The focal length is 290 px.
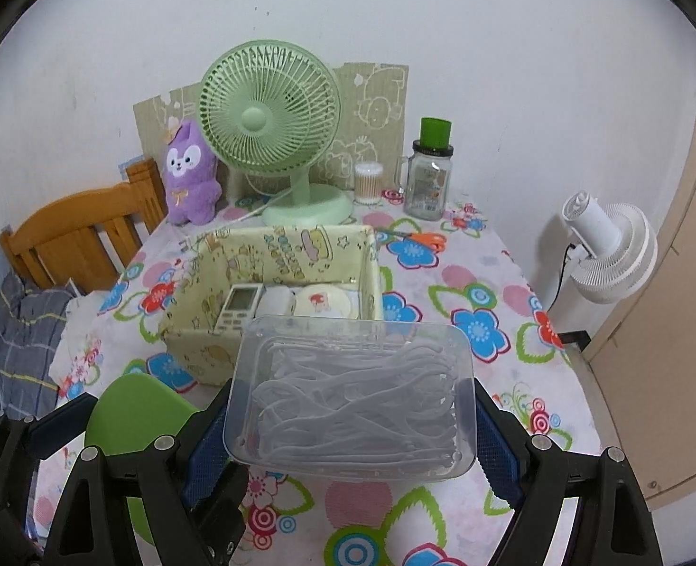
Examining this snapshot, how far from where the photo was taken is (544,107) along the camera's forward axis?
469 millimetres

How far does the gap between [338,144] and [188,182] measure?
1.022 feet

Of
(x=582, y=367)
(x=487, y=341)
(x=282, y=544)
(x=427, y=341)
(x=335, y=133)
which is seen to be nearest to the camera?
(x=427, y=341)

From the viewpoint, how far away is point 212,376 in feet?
0.850

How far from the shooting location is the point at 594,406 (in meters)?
0.858

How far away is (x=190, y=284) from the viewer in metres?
0.267

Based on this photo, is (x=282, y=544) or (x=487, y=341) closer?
(x=282, y=544)

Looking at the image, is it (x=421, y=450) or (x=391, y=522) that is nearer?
(x=421, y=450)

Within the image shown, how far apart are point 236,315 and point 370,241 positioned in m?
0.170

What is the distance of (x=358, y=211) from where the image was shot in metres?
0.546

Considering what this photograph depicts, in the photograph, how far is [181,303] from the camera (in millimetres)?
250

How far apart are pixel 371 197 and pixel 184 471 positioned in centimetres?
55.6

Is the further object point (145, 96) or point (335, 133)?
point (145, 96)

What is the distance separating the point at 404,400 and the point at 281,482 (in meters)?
0.190

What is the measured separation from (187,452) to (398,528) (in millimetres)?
209

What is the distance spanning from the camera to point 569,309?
3.181 feet

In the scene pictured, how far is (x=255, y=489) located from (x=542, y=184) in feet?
2.746

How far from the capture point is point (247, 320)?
1.020 ft

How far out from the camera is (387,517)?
183 mm

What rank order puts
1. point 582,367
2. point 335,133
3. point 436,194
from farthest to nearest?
point 582,367, point 436,194, point 335,133

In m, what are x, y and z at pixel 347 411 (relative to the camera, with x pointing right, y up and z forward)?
(0.000, -0.045, 0.096)

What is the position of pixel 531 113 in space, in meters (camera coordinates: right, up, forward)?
(0.411, 0.396, 0.485)

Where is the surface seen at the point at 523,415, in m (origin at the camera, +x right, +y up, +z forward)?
(0.184, -0.135, 0.243)
